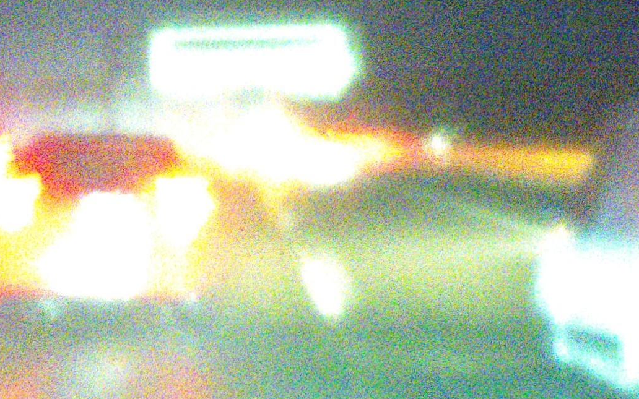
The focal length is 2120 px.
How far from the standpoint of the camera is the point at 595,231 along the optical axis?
1073 cm

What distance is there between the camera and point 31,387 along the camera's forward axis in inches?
554

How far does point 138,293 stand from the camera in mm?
14119

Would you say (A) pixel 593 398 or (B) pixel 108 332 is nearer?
(A) pixel 593 398

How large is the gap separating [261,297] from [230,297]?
24cm

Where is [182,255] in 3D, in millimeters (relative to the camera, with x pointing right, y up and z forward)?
(-916, -377, 14216)

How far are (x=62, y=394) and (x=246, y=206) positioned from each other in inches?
69.0

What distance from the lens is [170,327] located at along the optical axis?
14190 millimetres

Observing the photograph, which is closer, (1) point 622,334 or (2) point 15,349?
(1) point 622,334

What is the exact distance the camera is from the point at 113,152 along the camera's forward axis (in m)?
14.5

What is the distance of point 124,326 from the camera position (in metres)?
14.1

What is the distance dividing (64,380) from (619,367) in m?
4.26

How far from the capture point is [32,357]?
14.2m

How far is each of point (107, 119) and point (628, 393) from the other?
4820 mm

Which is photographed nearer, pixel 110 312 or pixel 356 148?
pixel 110 312

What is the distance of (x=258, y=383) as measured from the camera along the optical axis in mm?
13138

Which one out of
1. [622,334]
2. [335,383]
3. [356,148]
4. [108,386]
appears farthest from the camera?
[356,148]

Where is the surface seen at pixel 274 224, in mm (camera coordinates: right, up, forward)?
(-301, -168, 14232)

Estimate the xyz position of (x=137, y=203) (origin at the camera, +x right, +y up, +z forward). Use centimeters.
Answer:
(-122, -3, 1423)

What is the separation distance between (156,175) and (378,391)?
7.65 ft

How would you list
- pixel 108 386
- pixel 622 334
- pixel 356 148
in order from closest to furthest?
pixel 622 334 → pixel 108 386 → pixel 356 148

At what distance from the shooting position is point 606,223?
10.8 meters

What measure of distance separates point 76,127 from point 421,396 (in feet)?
11.1
